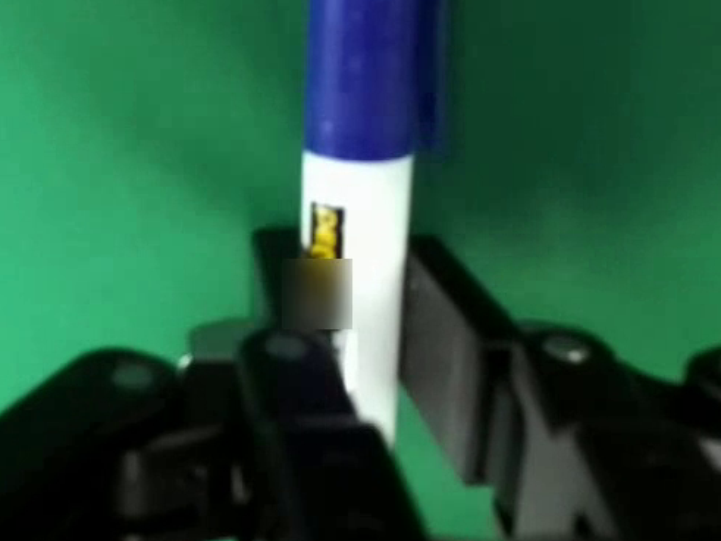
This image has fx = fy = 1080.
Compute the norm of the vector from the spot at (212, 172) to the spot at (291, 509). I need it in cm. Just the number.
9.3
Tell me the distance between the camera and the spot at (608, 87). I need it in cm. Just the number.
17.6
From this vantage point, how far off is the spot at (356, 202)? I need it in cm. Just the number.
15.8
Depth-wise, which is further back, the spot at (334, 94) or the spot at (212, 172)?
spot at (212, 172)
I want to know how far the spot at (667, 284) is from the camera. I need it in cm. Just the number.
19.0
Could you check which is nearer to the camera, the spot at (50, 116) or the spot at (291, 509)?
spot at (291, 509)
